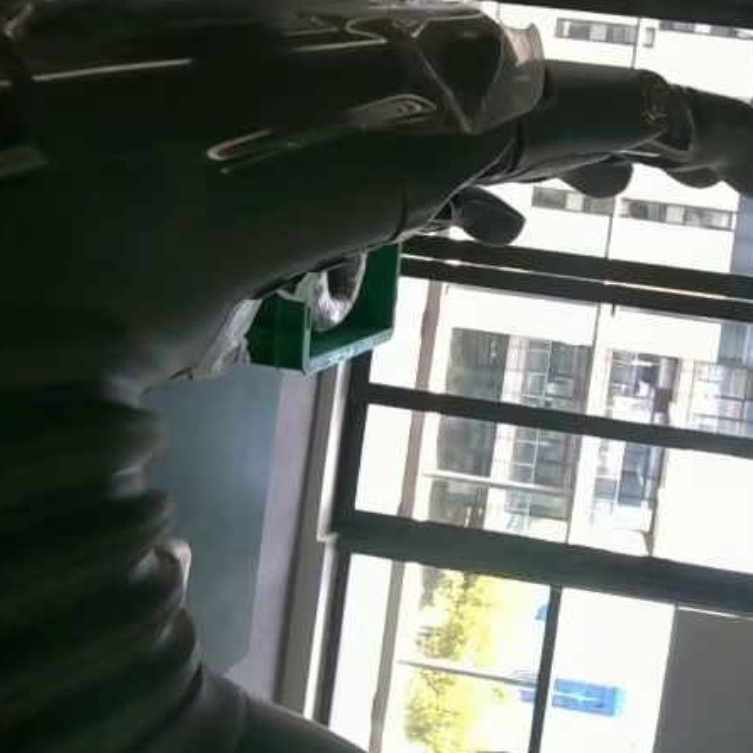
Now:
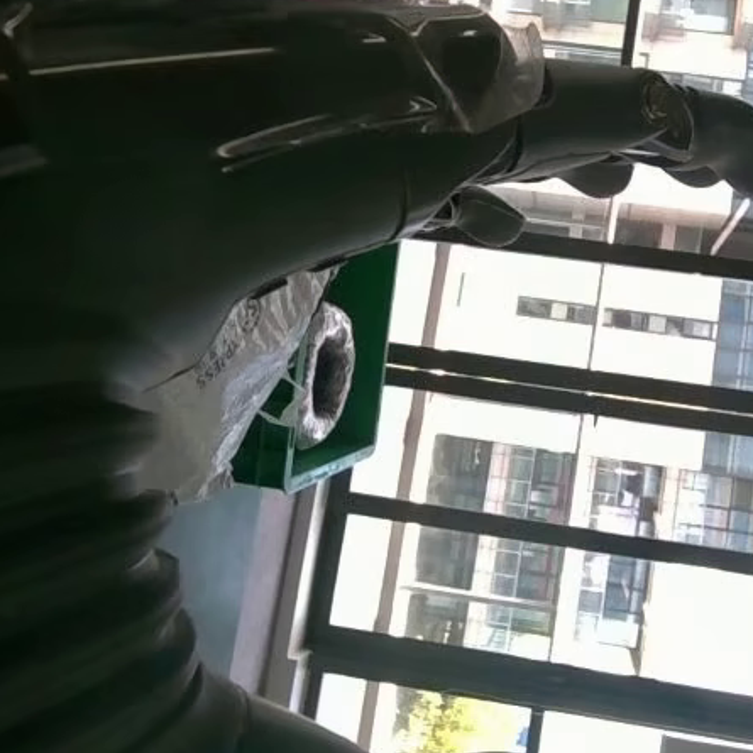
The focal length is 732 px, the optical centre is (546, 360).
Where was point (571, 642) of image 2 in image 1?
[587, 526]
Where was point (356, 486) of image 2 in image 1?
[375, 377]
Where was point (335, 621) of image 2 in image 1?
[361, 507]
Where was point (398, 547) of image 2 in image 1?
[419, 437]
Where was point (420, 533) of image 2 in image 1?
[440, 423]
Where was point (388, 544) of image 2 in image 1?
[409, 433]
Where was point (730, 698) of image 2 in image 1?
[741, 577]
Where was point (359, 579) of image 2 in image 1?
[381, 468]
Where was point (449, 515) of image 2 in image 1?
[468, 405]
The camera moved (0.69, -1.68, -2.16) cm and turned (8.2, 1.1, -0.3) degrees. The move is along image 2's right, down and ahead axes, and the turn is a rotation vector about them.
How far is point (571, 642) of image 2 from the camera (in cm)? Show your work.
Match in image 1: (587, 526)
Lens distortion: small
Without the rotation = (587, 526) rotated by (-8.2, -1.1, 0.3) degrees = (573, 641)
Disparity in x = 573 - 571 = 2 px, too small to triangulate
Estimated depth ~ 266.9 cm
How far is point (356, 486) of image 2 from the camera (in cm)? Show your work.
Match in image 1: (375, 377)
Lens distortion: small
Without the rotation = (375, 377) rotated by (-8.2, -1.1, 0.3) degrees = (357, 482)
Disparity in y = 482 - 486 = -4 px, too small to triangulate
Estimated depth ~ 288.5 cm
